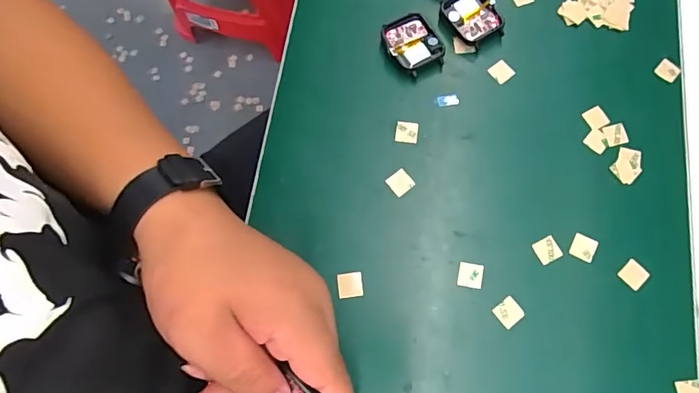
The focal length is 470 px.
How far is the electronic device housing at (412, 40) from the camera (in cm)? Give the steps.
Edges: (398, 18), (423, 70)
Actual size ≈ 4.3 cm
Size in the image = √((423 - 398)² + (70 - 18)²) = 58 px
Depth = focal length · actual size / size in the image = 470 · 4.3 / 58 = 34.8 cm
